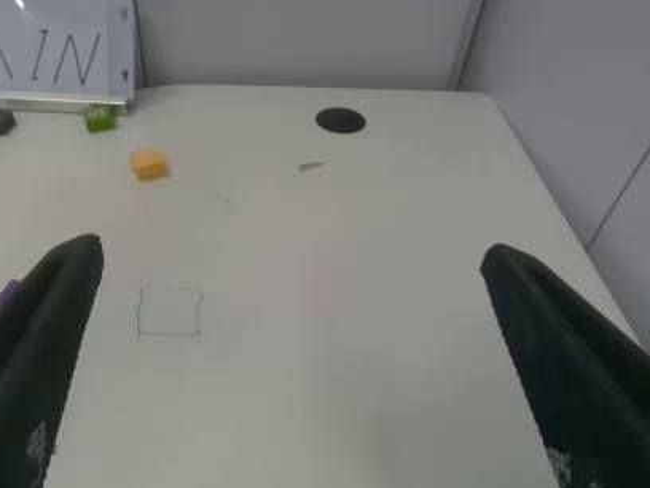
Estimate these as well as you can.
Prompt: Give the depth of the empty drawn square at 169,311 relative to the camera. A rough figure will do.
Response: Depth: 40 cm.

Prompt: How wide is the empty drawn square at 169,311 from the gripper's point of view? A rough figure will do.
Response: About 5 cm across.

